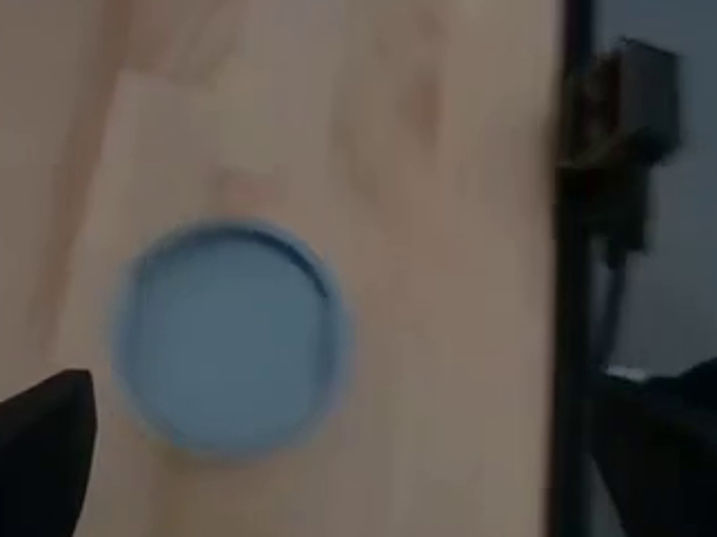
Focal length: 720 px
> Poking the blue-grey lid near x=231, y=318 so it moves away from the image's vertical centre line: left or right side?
right
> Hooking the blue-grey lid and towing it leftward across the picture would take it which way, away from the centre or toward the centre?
away from the centre
